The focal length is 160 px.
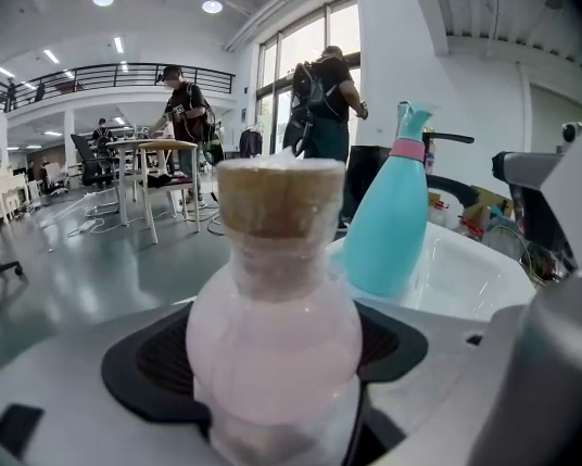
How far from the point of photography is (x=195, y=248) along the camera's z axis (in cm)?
97.0

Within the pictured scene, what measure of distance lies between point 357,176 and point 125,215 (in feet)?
8.04

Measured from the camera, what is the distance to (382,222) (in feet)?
0.46

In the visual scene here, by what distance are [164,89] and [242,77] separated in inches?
100.46

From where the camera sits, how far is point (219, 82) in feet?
13.13

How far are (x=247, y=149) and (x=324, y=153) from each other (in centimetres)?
385.5

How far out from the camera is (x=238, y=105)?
4.46m

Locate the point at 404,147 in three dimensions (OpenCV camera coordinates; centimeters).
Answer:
(10.4, -7.4, 12.3)

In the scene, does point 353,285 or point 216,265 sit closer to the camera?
point 353,285

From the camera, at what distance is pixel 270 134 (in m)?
4.22

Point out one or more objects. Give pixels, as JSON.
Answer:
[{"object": "brown cap", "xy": [281, 197]}]

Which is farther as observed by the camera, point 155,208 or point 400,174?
point 155,208

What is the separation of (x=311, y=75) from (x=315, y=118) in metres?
0.36

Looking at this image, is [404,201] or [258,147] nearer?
[404,201]

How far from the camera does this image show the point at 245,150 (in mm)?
4282

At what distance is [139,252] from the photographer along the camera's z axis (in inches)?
31.71

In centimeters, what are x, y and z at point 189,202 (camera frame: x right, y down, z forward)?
(-117.9, -34.9, 166.8)

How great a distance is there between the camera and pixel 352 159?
5.920 ft
